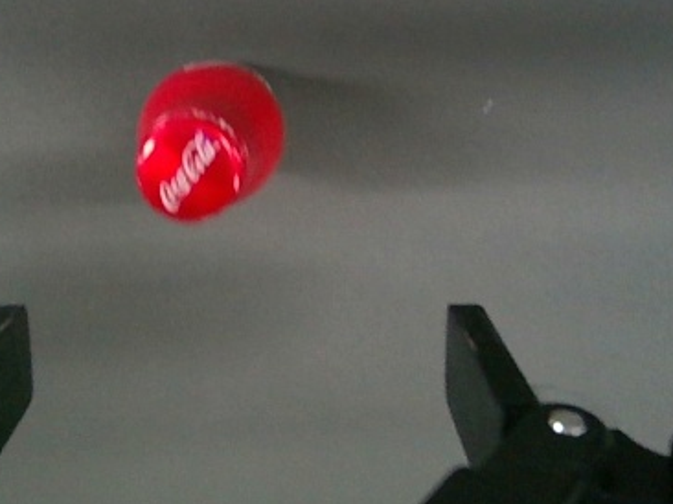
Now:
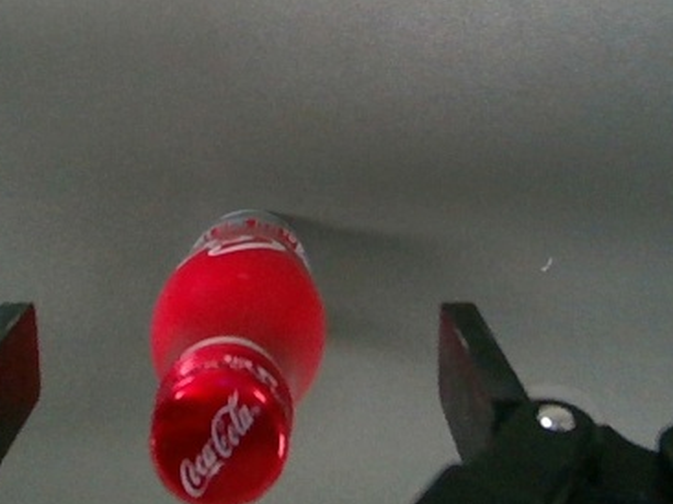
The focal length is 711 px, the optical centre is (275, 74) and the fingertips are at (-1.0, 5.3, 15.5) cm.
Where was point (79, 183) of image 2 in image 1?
[70, 38]
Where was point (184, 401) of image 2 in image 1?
[161, 142]
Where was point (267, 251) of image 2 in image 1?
[234, 71]
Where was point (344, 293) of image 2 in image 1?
[310, 132]
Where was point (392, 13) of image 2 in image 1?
out of view
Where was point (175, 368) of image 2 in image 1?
[153, 128]
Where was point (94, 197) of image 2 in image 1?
[84, 51]
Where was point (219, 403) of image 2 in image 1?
[188, 139]
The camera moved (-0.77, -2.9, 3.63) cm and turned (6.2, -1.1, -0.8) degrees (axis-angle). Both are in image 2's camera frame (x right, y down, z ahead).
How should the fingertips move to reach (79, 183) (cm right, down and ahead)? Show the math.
Same point in image 1: (70, 38)
Lens distortion: small
Without the rotation = (70, 38) rotated by (-6.2, 1.1, 0.8) degrees = (85, 112)
Shift in y = 112 - 183 = -71 px
Pixels from centre = 112 - 74 = 38 px
Depth = (focal length × move down - pixels from centre × move ahead) / shift = (711 × (-2.9) - 38 × 3.63) / (-71) = (-2061.9 - 137.94) / (-71) = -2199.84 / (-71) = 31.0 cm
Right of the camera = (x - centre x) × depth / focal length = (79 - 275) × 31.0 / 711 = -8.5 cm
Down from the camera = (y - centre y) × depth / focal length = (183 - 74) × 31.0 / 711 = 4.8 cm
Offset = (right, down, depth) - fingertips = (-8.5, 4.8, 31.0) - (-1.0, 5.3, 15.5) = (-7.5, -0.5, 15.5) cm
Between the fingers? no
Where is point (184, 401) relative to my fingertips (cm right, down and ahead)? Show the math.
Same point in image 1: (161, 142)
Lens distortion: small
Without the rotation = (161, 142) rotated by (-6.2, 1.1, 0.8) degrees = (172, 219)
Shift in y = 219 - 401 = -182 px
Pixels from centre = 219 - 74 = 145 px
Depth = (focal length × move down - pixels from centre × move ahead) / shift = (711 × (-2.9) - 145 × 3.63) / (-182) = (-2061.9 - 526.35) / (-182) = -2588.25 / (-182) = 14.2 cm
Right of the camera = (x - centre x) × depth / focal length = (184 - 275) × 14.2 / 711 = -1.8 cm
Down from the camera = (y - centre y) × depth / focal length = (401 - 74) × 14.2 / 711 = 6.5 cm
Offset = (right, down, depth) - fingertips = (-1.8, 6.5, 14.2) - (-1.0, 5.3, 15.5) = (-0.8, 1.2, -1.3) cm
Between the fingers? maybe
